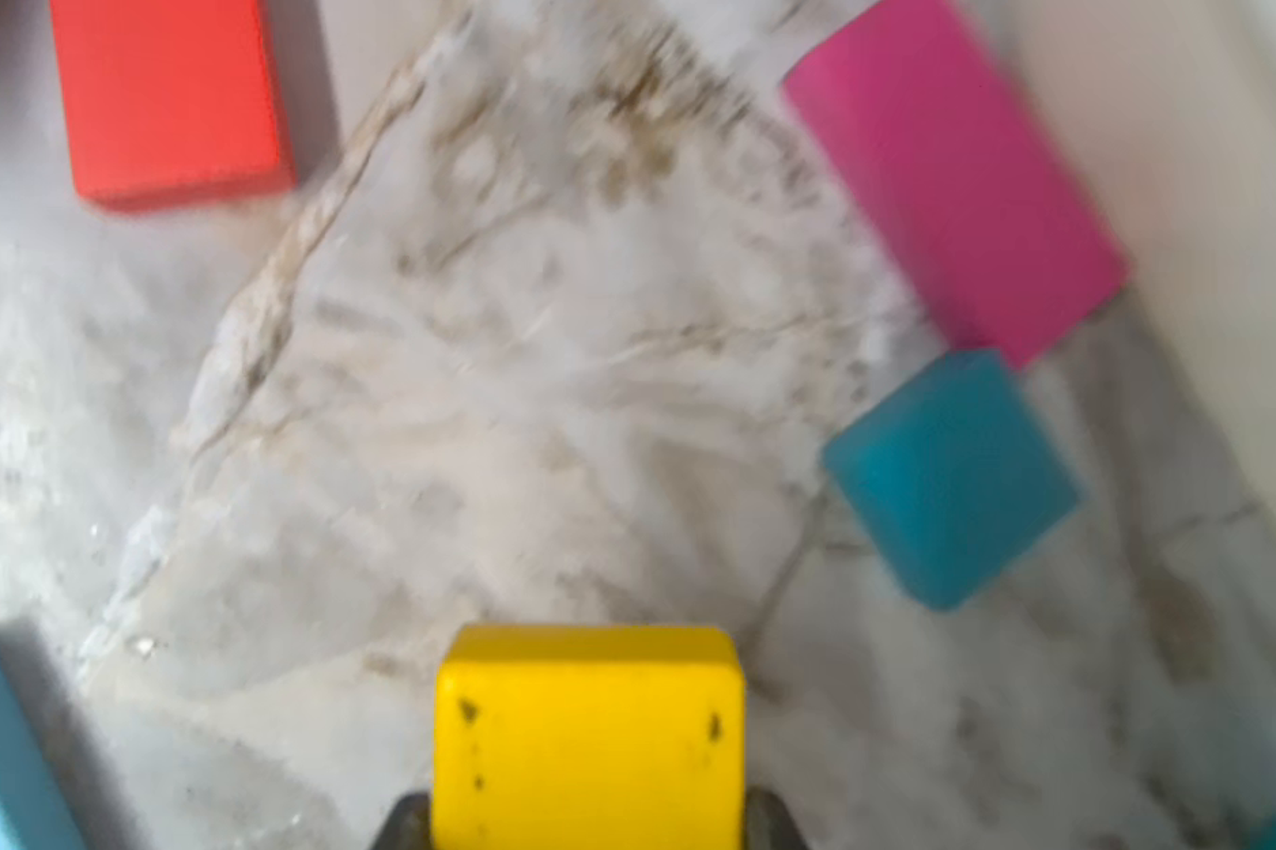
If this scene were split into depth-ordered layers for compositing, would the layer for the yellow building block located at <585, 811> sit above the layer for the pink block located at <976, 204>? yes
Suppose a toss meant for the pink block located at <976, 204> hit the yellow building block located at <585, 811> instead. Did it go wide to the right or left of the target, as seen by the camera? left
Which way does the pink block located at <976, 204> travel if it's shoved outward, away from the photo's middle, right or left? right
